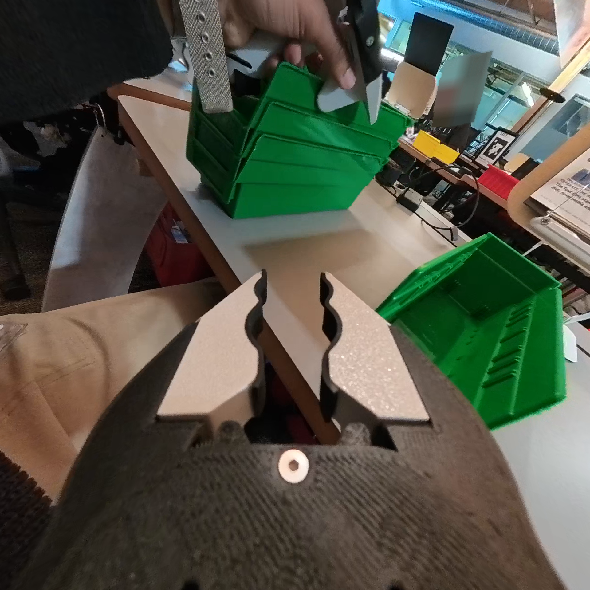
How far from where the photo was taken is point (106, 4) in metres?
0.14

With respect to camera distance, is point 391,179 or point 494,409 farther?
point 391,179

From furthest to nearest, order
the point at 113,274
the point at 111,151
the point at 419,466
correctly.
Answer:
1. the point at 113,274
2. the point at 111,151
3. the point at 419,466

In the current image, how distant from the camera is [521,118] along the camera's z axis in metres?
4.46

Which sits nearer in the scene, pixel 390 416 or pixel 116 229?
pixel 390 416

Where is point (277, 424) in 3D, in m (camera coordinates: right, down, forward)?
(-0.016, 0.119, 0.228)

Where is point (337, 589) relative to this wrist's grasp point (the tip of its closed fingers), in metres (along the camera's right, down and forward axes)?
(0.006, 0.058, -0.116)

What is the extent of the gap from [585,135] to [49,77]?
0.66m

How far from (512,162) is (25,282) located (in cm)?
461.4

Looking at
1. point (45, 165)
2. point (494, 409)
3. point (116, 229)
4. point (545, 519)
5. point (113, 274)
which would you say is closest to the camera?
point (494, 409)

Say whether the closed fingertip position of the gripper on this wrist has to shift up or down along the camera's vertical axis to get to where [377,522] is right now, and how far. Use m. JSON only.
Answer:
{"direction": "down", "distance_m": 0.054}

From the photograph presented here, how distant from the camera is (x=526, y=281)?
335 millimetres

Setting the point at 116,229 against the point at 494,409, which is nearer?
the point at 494,409

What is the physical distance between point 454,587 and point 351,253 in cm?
35.1

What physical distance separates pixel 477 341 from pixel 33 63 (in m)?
0.44

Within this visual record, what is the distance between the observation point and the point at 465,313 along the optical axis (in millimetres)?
385

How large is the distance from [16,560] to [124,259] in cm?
73.7

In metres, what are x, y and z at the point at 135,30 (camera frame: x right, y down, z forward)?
(-0.097, -0.162, 0.151)

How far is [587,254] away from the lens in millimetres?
367

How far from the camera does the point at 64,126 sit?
2.798 ft

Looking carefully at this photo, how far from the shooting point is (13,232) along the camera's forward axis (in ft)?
3.06

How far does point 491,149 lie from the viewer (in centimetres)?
224.6

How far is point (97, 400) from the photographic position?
0.21 metres

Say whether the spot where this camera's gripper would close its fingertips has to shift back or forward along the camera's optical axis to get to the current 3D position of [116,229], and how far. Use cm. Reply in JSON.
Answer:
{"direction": "forward", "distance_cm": 47.0}

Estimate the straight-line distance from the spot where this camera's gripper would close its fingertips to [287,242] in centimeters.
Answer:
17.1

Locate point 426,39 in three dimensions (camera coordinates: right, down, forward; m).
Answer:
(0.798, -1.555, 1.507)

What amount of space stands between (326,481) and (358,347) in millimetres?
43
